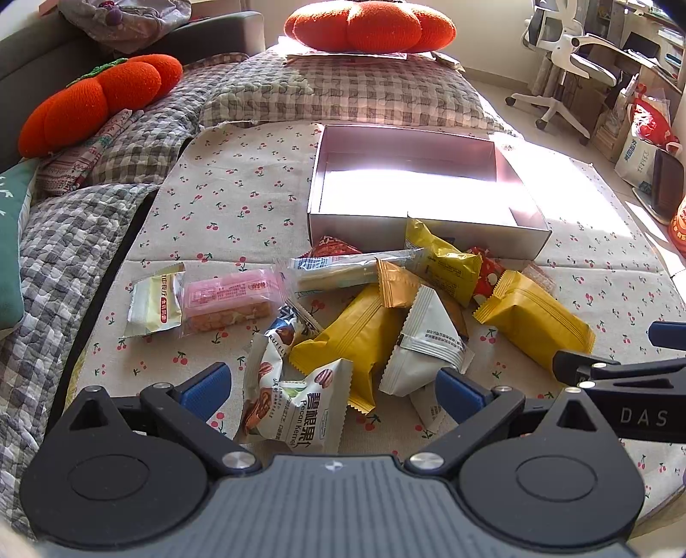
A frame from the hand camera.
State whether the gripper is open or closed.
It is open.
Which would the camera see as farther away: the pink bar at (231, 295) or the yellow packet at (355, 330)? Use a full sentence.
Of the pink bar at (231, 295) and the yellow packet at (355, 330), the camera is farther from the pink bar.
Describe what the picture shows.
A black gripper with blue pads faces a cherry-print cloth covered with assorted wrapped snacks and an open, empty box, with checked quilted seating and orange pumpkin-shaped pillows behind.
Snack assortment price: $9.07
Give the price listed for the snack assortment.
$9.07
Which is at a greater distance from the camera, the cherry-print cloth at (240, 206) or the spot at (296, 407)? Use a full sentence.
Ranking the cherry-print cloth at (240, 206) and the spot at (296, 407) by depth, the farther comes out as the cherry-print cloth.
